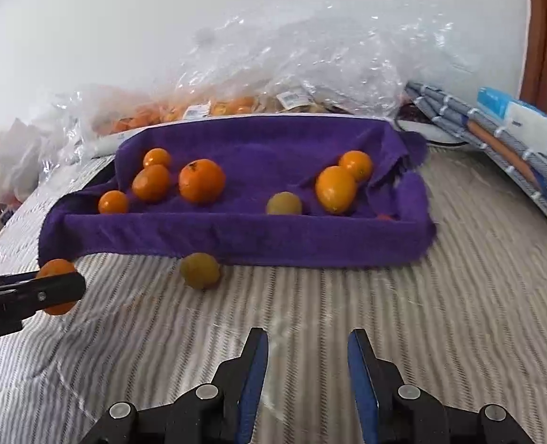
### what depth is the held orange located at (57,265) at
15.9 centimeters.

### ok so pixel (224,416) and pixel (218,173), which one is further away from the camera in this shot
Pixel (218,173).

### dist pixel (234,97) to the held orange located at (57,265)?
37.4 centimeters.

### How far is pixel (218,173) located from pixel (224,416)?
21.8 centimeters.

